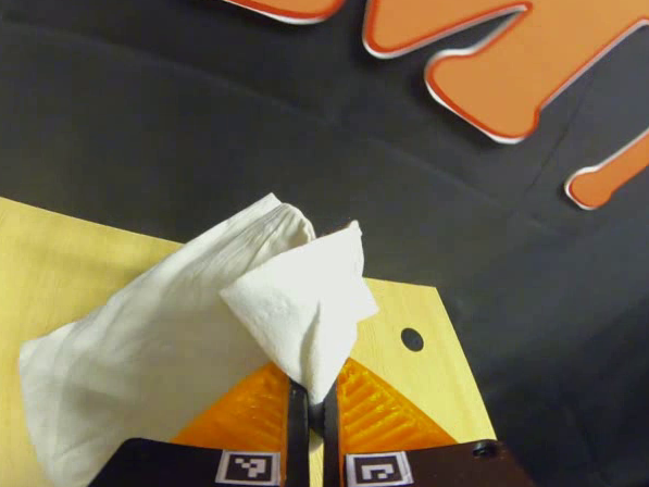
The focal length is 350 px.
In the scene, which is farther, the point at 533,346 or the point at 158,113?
the point at 533,346

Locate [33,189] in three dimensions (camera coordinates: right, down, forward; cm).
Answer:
(-40.5, -7.5, 35.3)

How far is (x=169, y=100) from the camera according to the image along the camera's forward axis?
0.275 metres

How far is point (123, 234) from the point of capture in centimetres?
46.5

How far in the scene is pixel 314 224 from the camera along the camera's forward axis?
18.90 inches

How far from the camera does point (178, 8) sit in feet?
0.626

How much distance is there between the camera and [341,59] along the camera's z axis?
25.3cm

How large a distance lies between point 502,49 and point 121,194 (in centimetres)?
46.4

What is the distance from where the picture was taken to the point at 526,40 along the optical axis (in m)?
0.220

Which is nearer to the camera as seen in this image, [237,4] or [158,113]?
[237,4]

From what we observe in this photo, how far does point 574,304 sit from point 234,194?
2.418ft

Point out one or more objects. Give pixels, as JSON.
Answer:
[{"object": "trousers", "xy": [185, 328]}]

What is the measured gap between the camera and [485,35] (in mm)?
222

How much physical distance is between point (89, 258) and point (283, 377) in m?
0.426

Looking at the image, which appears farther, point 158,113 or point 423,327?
point 423,327

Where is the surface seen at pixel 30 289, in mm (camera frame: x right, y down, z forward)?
(-371, 78, 324)

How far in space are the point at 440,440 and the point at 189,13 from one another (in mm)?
320

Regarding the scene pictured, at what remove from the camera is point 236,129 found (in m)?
0.319
